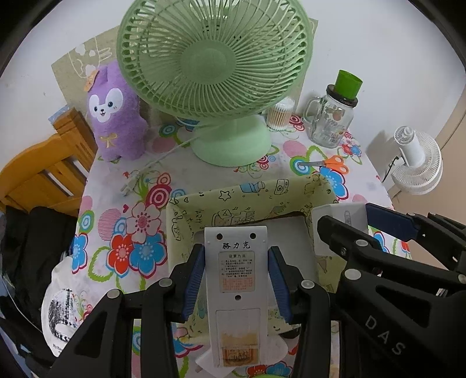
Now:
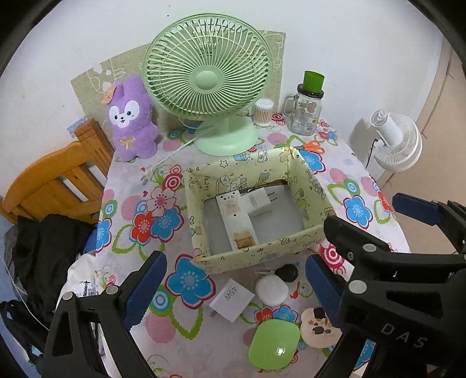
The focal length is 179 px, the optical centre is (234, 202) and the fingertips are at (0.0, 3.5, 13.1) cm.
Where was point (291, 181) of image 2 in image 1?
[312, 216]
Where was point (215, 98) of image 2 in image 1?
[220, 92]
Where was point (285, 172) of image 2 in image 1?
[305, 204]
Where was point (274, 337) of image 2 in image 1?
out of view
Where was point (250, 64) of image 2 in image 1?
[277, 47]
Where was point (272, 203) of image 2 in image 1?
[283, 242]
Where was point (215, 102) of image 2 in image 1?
[220, 98]
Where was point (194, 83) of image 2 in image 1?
[191, 69]
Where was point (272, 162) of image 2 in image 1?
[293, 194]
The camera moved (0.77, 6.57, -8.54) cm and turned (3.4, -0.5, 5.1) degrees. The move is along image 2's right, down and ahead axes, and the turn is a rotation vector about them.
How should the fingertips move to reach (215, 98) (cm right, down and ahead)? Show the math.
Same point in image 1: (220, 92)
Lens distortion: too large to triangulate
Depth by eye: about 25.6 cm
Right of the camera: about -3.1 cm
Down from the camera: about -17.1 cm
Offset = (right, down, depth) - fingertips = (-3.1, -17.1, 25.6) - (0.0, 3.5, 13.1) = (-3.1, -20.6, 12.5) cm
Would closing now pinch that exact spot? no
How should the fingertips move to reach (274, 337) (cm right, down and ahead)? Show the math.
Same point in image 1: out of view, so can't triangulate
Depth by eye: about 21.3 cm
Right of the camera: about 6.1 cm
Down from the camera: about 20.8 cm
Offset = (right, down, depth) - fingertips = (6.1, 20.8, 21.3) - (0.0, 3.5, 13.1) = (6.1, 17.3, 8.2) cm
Would closing now pinch that exact spot? no
